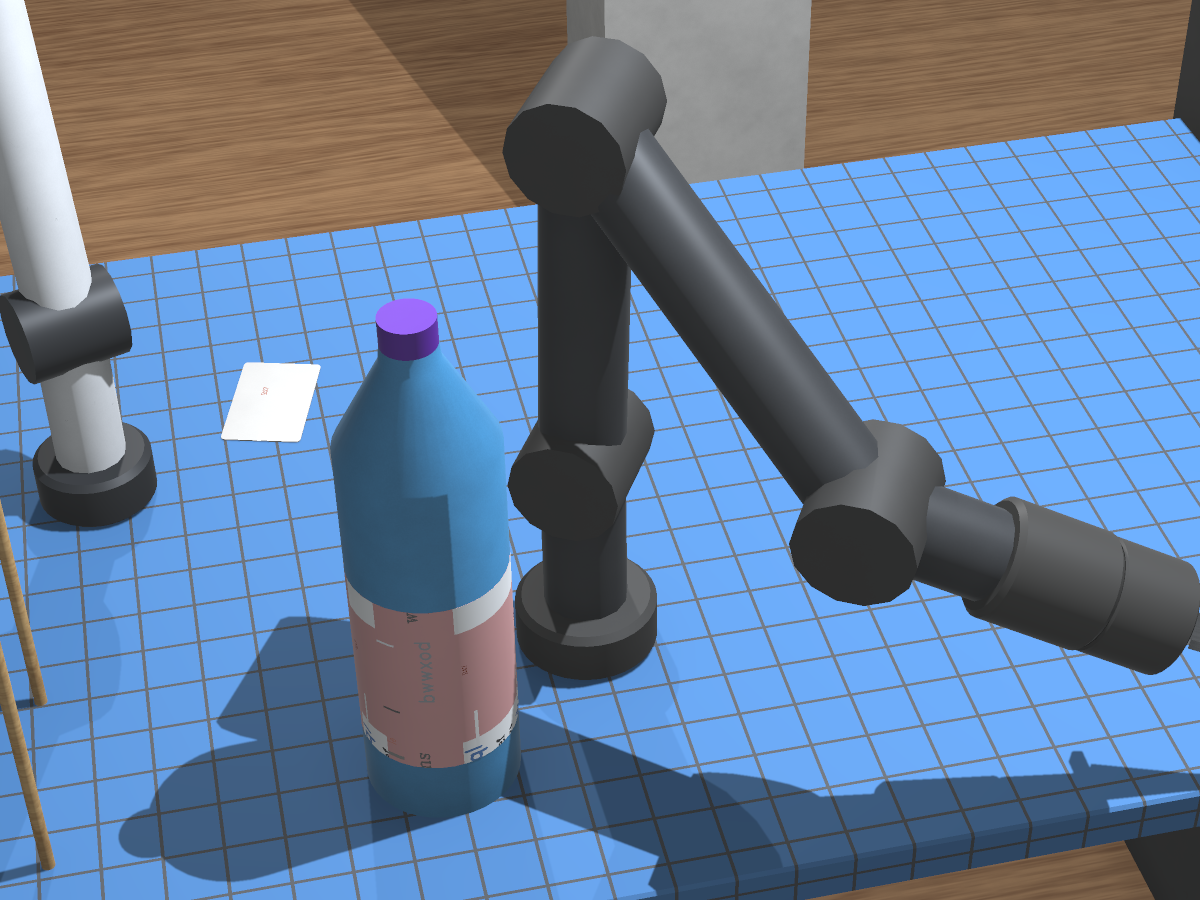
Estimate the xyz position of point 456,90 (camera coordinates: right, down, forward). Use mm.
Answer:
(-207, -519, 3336)

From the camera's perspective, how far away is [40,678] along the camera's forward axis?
4.417 feet

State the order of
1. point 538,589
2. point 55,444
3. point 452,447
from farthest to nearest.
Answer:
point 55,444
point 538,589
point 452,447

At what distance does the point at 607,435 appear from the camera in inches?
50.09

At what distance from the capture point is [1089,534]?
117.6 cm

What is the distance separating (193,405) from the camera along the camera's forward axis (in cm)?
157.9

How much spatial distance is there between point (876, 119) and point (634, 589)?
1.992 metres

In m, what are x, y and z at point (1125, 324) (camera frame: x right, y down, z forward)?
(0.371, -0.089, 1.634)

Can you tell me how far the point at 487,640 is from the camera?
1.218 metres

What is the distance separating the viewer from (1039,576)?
3.794 feet

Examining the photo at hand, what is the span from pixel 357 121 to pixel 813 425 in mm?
2224

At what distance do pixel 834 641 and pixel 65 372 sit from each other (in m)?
0.497

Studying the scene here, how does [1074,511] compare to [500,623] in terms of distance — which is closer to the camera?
[500,623]

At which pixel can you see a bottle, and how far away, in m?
(428, 575), 1.171 m

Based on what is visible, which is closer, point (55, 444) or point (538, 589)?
point (538, 589)

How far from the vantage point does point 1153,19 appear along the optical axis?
3.465 m

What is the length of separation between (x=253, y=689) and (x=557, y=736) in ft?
0.606

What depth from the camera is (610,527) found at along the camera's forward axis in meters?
1.318
